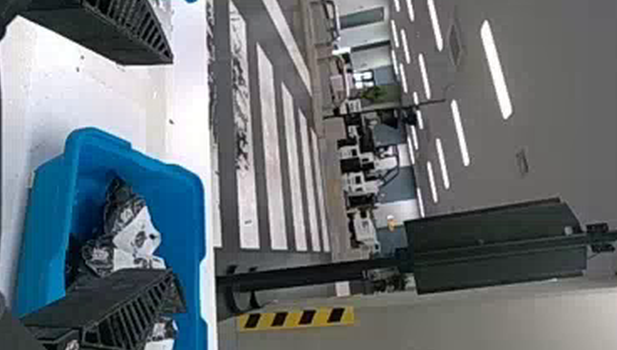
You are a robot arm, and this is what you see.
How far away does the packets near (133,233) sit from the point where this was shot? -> 0.427 m.
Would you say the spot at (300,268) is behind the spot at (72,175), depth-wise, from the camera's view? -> Yes.
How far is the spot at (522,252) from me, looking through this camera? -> 1.530 m.
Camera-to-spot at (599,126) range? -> 2.693 m.
